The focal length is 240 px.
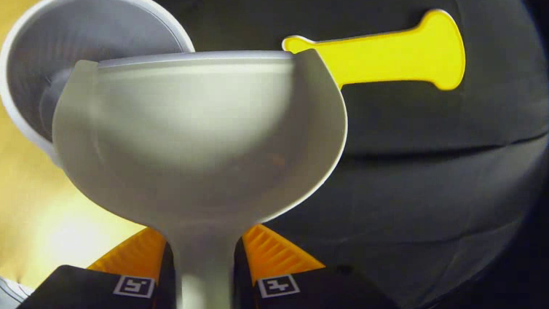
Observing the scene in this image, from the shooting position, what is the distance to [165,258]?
0.090 meters

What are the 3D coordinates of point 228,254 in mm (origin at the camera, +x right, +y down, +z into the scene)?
(-18, 56, 104)

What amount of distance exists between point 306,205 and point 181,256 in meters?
0.657

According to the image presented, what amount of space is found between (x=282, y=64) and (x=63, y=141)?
18.6 centimetres

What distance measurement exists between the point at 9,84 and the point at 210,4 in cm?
31.9

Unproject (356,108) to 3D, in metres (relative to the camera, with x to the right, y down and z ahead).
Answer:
(0.175, -0.097, 0.459)

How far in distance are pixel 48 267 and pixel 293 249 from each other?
468 mm

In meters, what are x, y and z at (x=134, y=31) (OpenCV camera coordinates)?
(-0.179, -0.185, 0.226)

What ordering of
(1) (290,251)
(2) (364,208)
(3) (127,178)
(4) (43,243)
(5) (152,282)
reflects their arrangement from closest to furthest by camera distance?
(5) (152,282) → (1) (290,251) → (3) (127,178) → (4) (43,243) → (2) (364,208)

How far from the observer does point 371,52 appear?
301mm

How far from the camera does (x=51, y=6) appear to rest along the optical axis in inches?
4.15

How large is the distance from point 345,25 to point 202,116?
25.7 centimetres

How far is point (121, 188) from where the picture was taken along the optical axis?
0.135 m

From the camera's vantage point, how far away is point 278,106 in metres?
0.191

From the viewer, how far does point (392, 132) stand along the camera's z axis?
0.494 meters

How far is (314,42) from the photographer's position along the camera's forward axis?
0.322 metres

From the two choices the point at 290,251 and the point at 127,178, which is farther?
the point at 127,178

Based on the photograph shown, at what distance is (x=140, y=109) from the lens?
15.6 cm

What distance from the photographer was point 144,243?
0.099 meters

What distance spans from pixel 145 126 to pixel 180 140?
0.099 ft

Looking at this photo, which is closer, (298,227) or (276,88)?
(276,88)

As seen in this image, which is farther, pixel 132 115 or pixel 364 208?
pixel 364 208

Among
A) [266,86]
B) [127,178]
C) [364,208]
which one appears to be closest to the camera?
[127,178]
